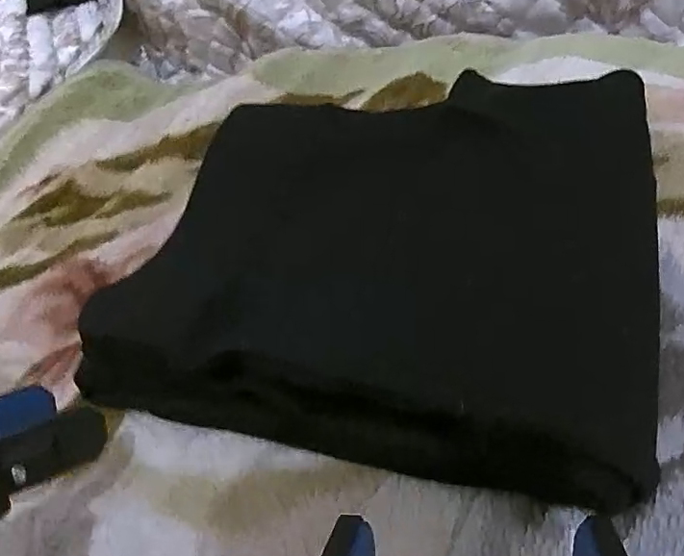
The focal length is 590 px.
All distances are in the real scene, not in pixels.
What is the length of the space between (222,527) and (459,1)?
393 millimetres

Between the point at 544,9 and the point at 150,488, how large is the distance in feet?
1.274

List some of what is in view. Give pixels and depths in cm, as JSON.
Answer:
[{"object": "pants", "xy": [417, 289], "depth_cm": 17.5}]

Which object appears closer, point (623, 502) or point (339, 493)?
point (623, 502)

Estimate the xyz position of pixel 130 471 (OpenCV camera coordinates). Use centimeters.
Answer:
(-8.0, 6.6, 19.9)

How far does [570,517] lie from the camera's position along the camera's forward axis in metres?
0.131

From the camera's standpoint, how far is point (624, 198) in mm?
181

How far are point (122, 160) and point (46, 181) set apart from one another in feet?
0.345

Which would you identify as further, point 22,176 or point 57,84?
point 57,84

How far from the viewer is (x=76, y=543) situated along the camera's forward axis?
183 mm

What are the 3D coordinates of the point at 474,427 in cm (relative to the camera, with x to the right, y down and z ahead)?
(3.2, 3.6, 13.6)

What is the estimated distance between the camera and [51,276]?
340 mm

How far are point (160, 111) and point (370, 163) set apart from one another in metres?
0.242

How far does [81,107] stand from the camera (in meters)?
0.504

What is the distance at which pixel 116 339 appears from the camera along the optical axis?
7.81 inches

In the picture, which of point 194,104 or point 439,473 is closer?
point 439,473

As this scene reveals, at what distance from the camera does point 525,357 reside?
14.4 centimetres

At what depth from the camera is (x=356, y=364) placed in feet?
0.502
